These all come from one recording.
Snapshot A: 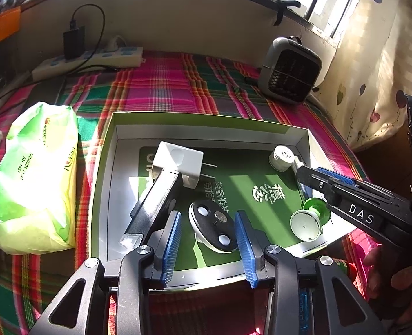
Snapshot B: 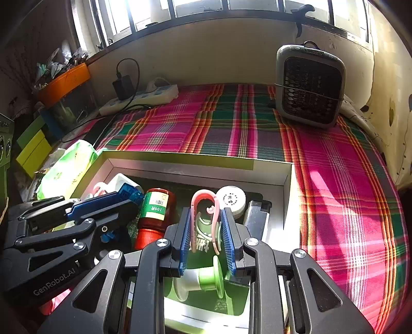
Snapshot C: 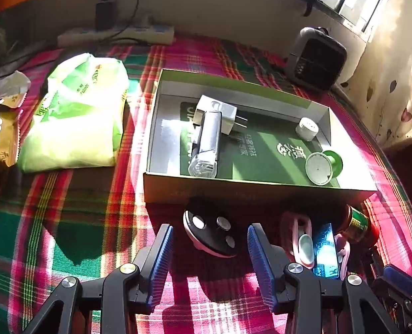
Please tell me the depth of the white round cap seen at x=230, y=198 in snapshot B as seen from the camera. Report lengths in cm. Approx. 13.4 cm.
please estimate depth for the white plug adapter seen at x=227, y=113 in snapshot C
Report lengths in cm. Approx. 20.1 cm.
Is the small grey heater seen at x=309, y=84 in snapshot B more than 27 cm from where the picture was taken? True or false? False.
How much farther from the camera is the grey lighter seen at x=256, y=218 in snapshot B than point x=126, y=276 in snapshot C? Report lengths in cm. 5.8 cm.
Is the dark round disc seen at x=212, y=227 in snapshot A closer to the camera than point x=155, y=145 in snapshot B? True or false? True.
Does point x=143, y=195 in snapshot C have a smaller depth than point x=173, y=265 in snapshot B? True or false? False.
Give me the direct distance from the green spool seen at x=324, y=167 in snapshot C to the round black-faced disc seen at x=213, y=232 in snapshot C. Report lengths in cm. Approx. 14.1 cm.
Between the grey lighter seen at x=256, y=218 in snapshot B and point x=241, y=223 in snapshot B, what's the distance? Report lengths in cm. Approx. 1.5 cm.
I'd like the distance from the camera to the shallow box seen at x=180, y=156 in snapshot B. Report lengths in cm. Approx. 16.2 cm.
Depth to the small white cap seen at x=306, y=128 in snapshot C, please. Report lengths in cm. Approx. 23.3 cm.
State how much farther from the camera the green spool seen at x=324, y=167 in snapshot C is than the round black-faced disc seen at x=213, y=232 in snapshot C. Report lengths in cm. Approx. 6.7 cm.
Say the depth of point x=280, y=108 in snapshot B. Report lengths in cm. Approx. 22.7 cm.
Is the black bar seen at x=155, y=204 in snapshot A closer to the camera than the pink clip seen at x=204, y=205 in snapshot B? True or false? True.
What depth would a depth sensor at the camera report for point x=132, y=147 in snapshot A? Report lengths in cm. Approx. 16.9 cm.
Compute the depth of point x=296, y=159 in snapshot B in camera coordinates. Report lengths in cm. Approx. 17.9 cm.
